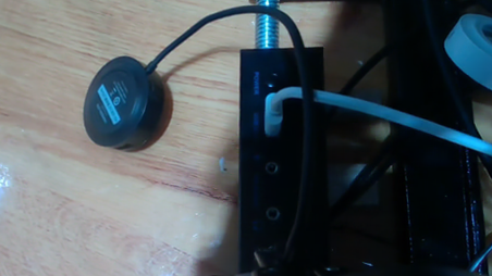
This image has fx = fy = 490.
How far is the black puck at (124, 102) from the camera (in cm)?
31.6
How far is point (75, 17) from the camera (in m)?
0.367
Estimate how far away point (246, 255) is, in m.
0.230
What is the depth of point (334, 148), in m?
0.316
